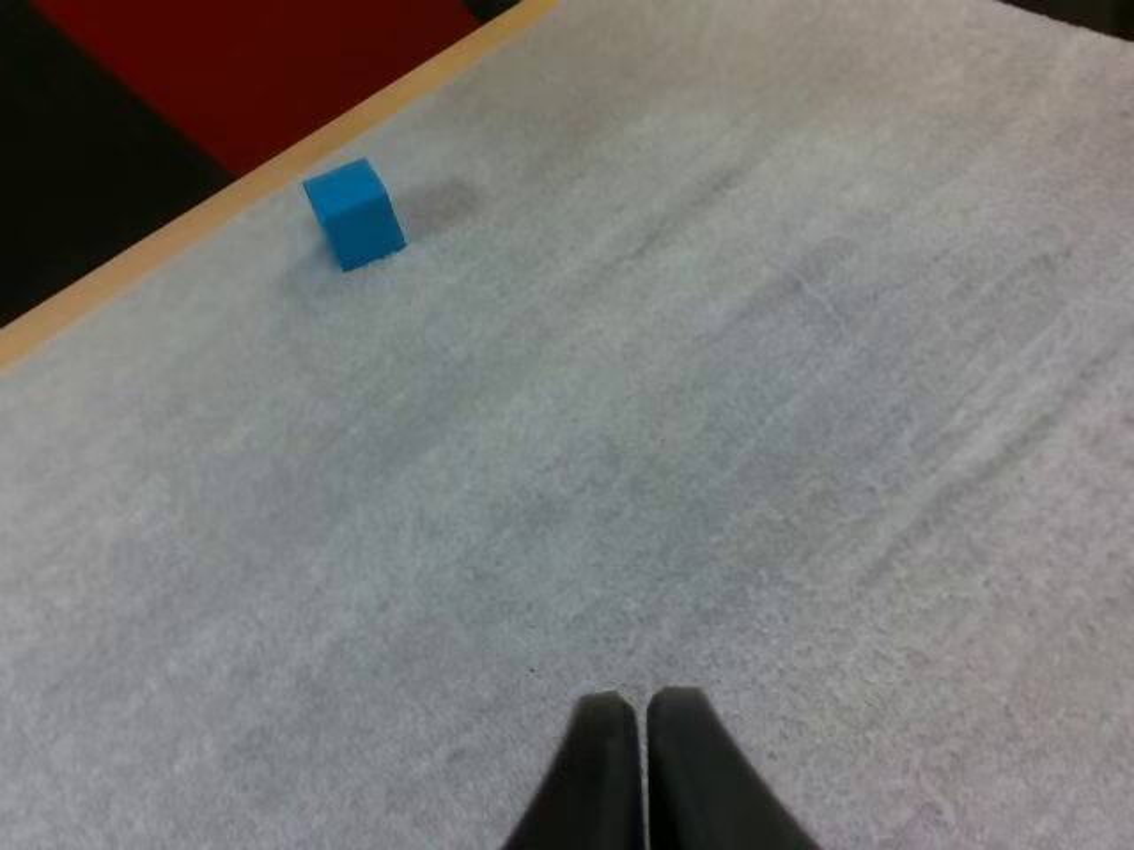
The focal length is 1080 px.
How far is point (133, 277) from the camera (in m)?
0.629
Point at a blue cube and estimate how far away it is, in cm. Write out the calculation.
Position in the image: (348, 199)
Opposite edges: (336, 169), (375, 259)
Apparent size = √((375 - 336)² + (259 - 169)²) = 98 px
True size ≈ 5.2 cm
Distance = focal length × true size / apparent size = 1080 × 5.2 / 98 = 57.3 cm
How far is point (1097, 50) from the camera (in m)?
0.646
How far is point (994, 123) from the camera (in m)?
0.613
